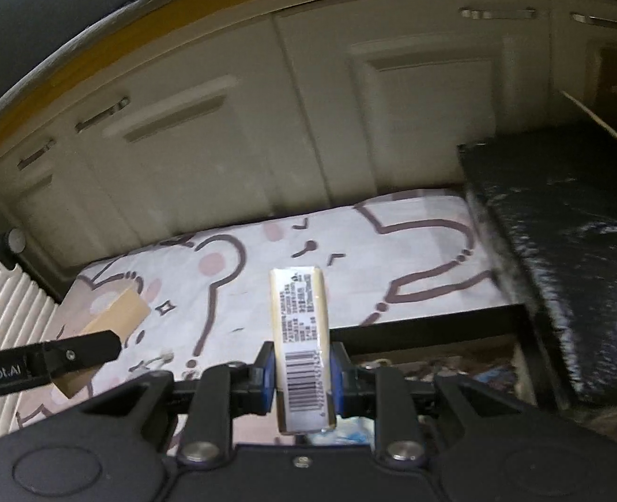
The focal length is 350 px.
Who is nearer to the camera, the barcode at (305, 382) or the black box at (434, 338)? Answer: Should be the barcode.
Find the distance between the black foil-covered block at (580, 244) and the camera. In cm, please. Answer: It's 25.7 centimetres away.
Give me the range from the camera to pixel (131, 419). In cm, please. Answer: It's 6.1 centimetres away.
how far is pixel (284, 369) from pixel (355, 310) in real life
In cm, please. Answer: Approximately 27.4 centimetres.
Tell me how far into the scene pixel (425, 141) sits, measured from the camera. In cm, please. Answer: Roughly 44.1 centimetres.
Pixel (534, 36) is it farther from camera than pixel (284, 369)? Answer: yep
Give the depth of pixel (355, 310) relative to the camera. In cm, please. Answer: That's 38.0 centimetres.
